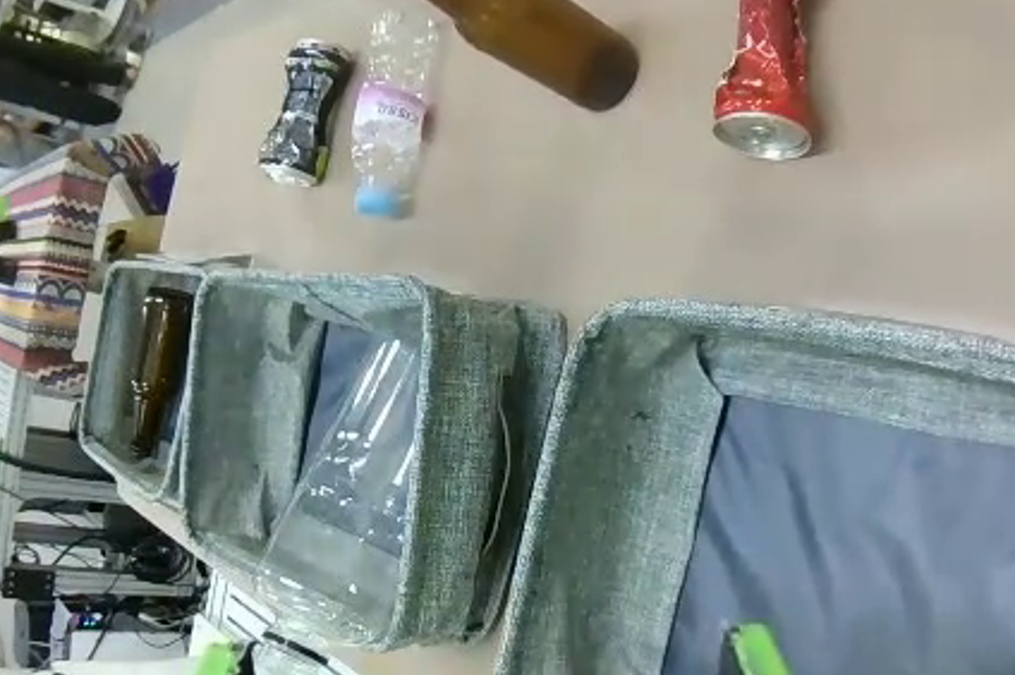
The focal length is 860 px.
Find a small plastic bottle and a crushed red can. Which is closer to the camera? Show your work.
Small plastic bottle: at (405, 39), depth ≈ 68.6 cm
Crushed red can: at (762, 94), depth ≈ 39.5 cm
Depths: 39.5 < 68.6
Answer: crushed red can
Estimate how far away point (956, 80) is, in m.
0.362
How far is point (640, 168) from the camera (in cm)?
50.5
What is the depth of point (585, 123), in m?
0.545
